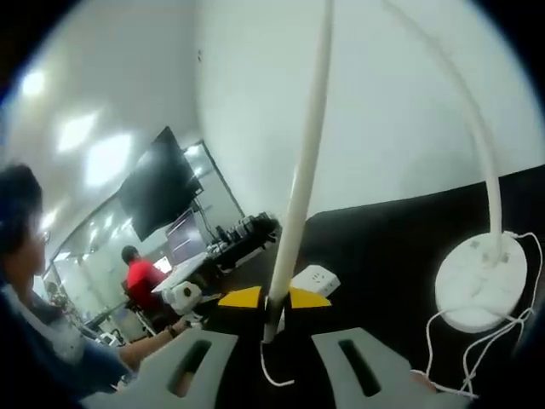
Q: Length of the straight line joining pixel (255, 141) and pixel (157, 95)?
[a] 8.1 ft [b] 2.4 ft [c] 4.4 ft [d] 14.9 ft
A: c
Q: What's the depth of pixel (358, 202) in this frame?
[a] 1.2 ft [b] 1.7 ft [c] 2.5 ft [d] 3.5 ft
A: c
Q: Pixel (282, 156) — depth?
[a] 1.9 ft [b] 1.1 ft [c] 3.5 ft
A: c
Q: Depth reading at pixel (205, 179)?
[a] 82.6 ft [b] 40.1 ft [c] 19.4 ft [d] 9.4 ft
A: d
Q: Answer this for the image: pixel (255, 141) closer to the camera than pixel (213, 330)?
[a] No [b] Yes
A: a
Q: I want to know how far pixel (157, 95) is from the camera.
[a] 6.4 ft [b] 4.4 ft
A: b
